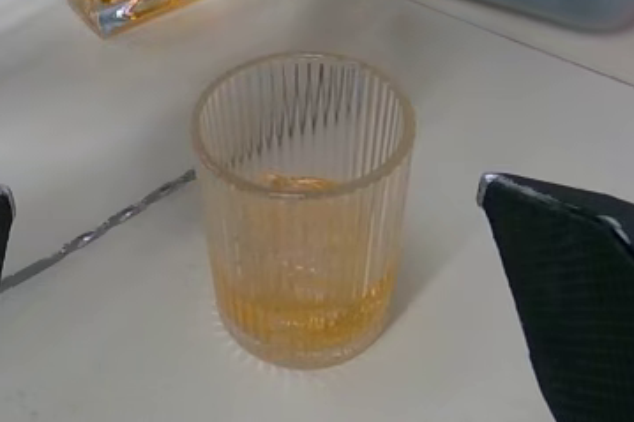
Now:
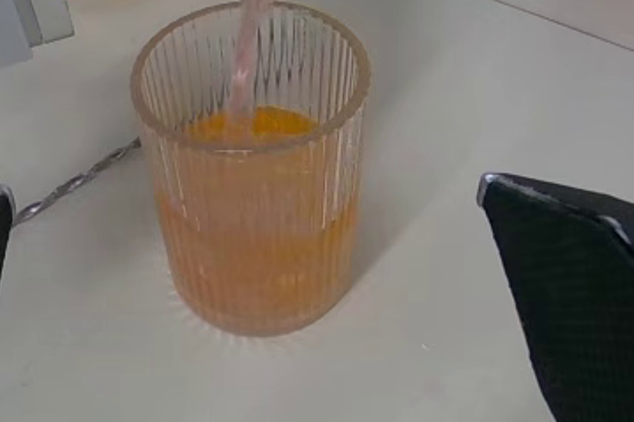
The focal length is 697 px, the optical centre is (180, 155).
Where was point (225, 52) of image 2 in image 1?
[275, 97]
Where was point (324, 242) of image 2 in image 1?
[366, 281]
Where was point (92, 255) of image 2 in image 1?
[141, 284]
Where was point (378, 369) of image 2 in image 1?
[415, 405]
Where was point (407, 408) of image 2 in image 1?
out of view
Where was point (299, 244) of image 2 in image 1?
[342, 281]
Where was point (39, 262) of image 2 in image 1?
[91, 288]
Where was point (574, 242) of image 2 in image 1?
on the gripper
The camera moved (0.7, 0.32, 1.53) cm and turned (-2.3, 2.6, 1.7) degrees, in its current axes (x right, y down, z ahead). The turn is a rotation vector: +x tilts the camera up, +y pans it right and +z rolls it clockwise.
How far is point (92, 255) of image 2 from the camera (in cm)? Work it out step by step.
In image 1: (141, 284)
Lens distortion: small
With the camera's turn undone = (141, 284) rotated by (2.3, -2.6, -1.7) degrees = (113, 257)
Disparity in x = 113 - 92 = 21 px
Pixels from centre = 113 - 180 = -67 px
Depth = (focal length × move right - pixels from centre × move ahead) / disparity = (697 × 0.7 - (-67) × 1.53) / 21 = (487.9 - (-102.51)) / 21 = 590.41 / 21 = 28.1 cm
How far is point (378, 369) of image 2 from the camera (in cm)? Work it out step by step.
In image 1: (415, 405)
Lens distortion: small
With the camera's turn undone = (415, 405) rotated by (2.3, -2.6, -1.7) degrees = (384, 364)
Disparity in x = 384 - 378 = 6 px, too small to triangulate
Depth by eye ≈ 23.1 cm
